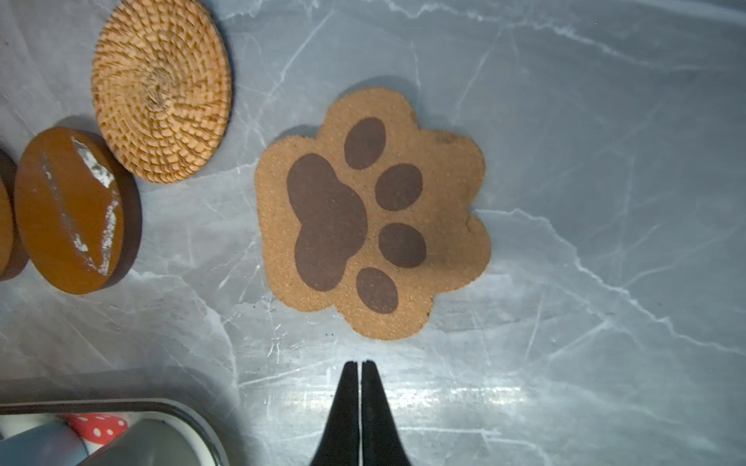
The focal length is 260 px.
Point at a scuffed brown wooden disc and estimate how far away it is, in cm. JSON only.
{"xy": [68, 210], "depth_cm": 18.1}
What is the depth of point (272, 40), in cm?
14.4
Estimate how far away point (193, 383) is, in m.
0.181
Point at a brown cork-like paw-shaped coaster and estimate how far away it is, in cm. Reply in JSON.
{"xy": [371, 214], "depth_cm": 13.5}
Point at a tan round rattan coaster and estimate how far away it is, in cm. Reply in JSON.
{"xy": [161, 88], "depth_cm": 16.0}
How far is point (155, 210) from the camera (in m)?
0.176
